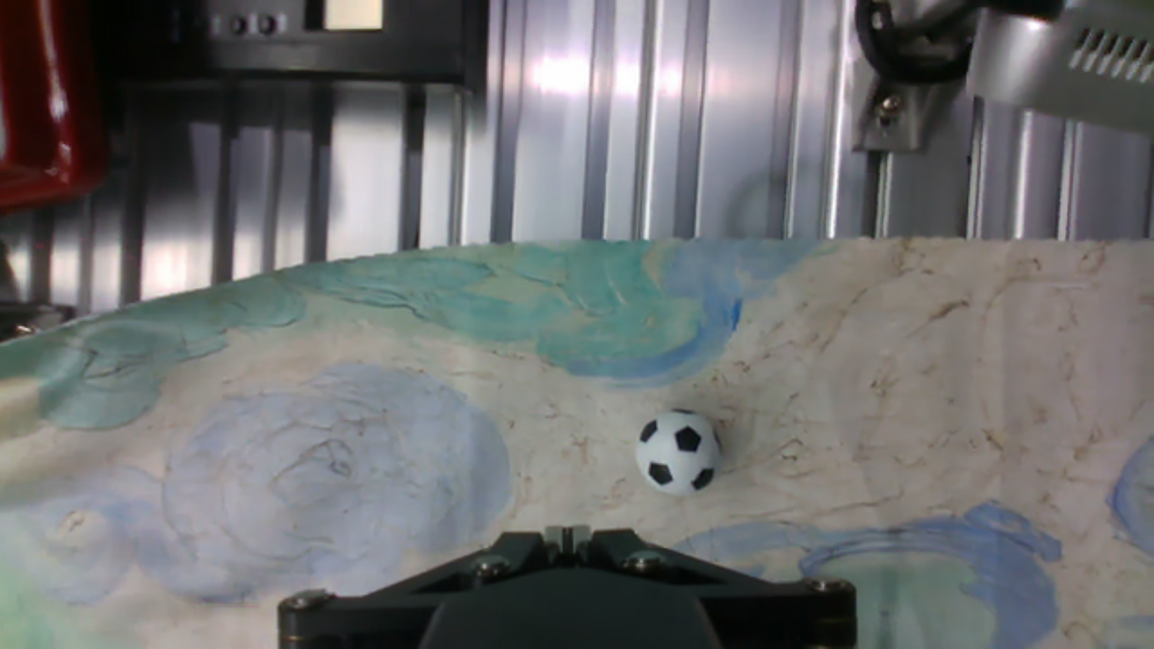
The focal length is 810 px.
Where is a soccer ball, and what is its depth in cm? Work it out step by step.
Position in the image: (678, 444)
Endpoints: (640, 470), (716, 436)
Size in the image = sqrt((716 - 640)^2 + (470 - 436)^2) = 83 px
True size: about 3.3 cm
Distance from the camera = focal length * true size / size in the image = 810 * 3.3 / 83 = 32.2 cm
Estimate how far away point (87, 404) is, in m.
0.34
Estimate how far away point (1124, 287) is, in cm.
34.5
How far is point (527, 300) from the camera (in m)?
0.35
